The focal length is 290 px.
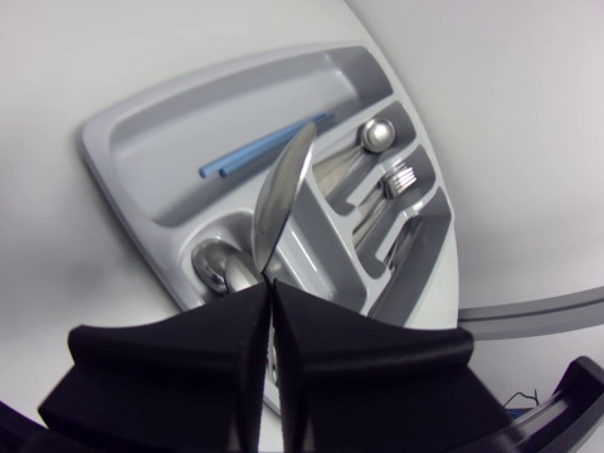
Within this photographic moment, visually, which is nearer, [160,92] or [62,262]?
[62,262]

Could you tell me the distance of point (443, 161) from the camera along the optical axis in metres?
0.600

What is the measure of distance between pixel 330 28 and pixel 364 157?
0.243 m

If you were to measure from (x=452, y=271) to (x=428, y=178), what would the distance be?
23.5 centimetres

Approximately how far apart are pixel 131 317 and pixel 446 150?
655mm

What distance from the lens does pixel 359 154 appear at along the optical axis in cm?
33.5

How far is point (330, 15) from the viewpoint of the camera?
40.3cm

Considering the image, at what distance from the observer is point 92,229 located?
0.461ft

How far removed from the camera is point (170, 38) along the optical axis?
7.66 inches

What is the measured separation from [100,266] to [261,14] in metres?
0.328

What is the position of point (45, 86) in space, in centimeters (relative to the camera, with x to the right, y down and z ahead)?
(-17.6, -9.6, 12.0)

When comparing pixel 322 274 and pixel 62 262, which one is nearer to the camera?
pixel 62 262

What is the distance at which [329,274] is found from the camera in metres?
0.243

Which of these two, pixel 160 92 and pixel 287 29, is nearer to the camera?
pixel 160 92

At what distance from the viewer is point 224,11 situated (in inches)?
9.53

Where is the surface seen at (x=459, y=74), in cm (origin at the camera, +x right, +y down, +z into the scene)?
(33.3, -30.2, 46.3)

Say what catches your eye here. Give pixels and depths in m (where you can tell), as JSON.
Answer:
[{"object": "silver spoon", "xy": [286, 189]}, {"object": "thin blue stick", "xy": [249, 150], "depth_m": 0.225}, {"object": "organizer", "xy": [136, 139], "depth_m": 0.162}]

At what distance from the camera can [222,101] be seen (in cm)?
21.3
